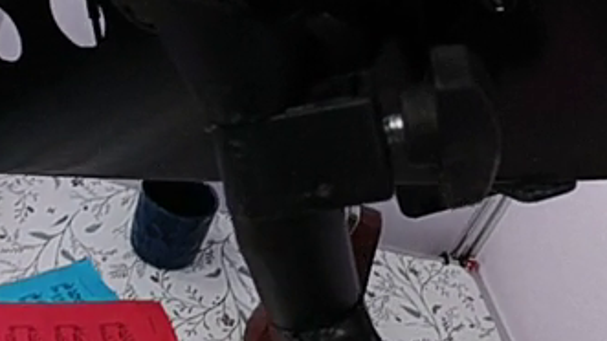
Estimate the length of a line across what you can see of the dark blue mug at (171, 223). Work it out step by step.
Actual span: about 8.4 cm
Edges: (134, 213), (207, 233)
Apparent span = sqrt((207 - 134)^2 + (233 - 213)^2) = 76 px
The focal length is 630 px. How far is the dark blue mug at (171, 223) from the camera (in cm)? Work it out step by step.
Depth = focal length * actual span / apparent span = 630 * 8.4 / 76 = 69.6 cm
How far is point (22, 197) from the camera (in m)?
0.667
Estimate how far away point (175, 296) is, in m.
0.649
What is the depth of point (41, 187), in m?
0.695
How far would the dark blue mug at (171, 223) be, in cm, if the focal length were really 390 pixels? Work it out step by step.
Depth = focal length * actual span / apparent span = 390 * 8.4 / 76 = 43.1 cm
